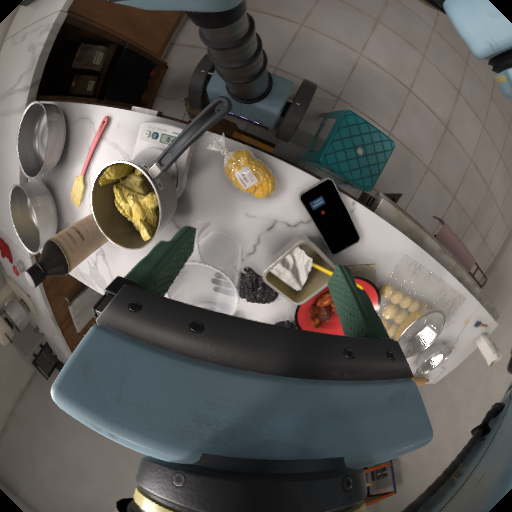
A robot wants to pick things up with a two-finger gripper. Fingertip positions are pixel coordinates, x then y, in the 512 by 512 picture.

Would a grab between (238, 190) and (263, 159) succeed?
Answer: Yes

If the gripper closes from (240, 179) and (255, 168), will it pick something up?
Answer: No

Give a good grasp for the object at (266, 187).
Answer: [[237, 192], [265, 158]]

